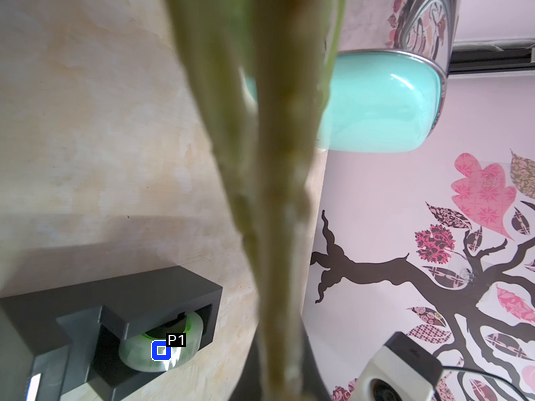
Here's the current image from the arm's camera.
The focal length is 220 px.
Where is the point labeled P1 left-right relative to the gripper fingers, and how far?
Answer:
Left 6.5 centimeters
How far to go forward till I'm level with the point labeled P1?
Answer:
1.4 centimeters
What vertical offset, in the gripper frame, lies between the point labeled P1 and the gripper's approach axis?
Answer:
Down 4.5 centimeters
